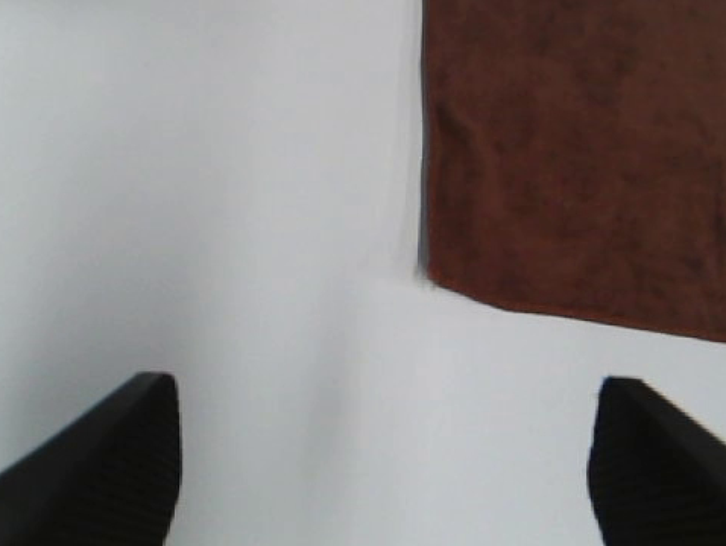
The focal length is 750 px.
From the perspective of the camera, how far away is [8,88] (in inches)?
10.79

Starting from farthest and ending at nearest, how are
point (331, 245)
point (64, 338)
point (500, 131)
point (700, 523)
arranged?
point (500, 131) > point (331, 245) > point (64, 338) > point (700, 523)

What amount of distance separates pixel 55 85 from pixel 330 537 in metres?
0.198

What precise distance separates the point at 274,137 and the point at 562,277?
0.500ft

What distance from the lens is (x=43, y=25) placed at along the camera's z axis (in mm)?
283

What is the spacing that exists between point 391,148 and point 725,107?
22.2cm

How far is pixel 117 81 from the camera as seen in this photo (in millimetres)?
290

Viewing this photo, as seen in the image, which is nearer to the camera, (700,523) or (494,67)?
(700,523)

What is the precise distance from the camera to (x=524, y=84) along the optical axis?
36.9cm

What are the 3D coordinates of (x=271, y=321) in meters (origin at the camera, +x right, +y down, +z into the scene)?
(-0.036, 0.019, 0.298)

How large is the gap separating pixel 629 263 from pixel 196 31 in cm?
23.5

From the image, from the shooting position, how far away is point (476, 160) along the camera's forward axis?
0.349 metres

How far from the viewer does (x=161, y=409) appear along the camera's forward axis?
0.366 feet

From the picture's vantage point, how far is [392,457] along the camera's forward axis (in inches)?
12.19

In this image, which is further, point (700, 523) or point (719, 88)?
point (719, 88)

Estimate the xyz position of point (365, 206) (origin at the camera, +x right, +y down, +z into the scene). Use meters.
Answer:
(0.001, -0.029, 0.323)

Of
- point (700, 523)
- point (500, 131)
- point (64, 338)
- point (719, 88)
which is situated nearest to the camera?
point (700, 523)

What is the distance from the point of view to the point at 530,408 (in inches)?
13.38

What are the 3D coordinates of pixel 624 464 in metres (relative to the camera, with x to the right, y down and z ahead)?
(0.038, 0.027, 0.108)

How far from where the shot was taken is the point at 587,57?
0.389 m

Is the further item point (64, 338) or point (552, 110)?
point (552, 110)

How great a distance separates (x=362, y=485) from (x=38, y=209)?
0.524 feet

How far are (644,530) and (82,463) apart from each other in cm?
7.3
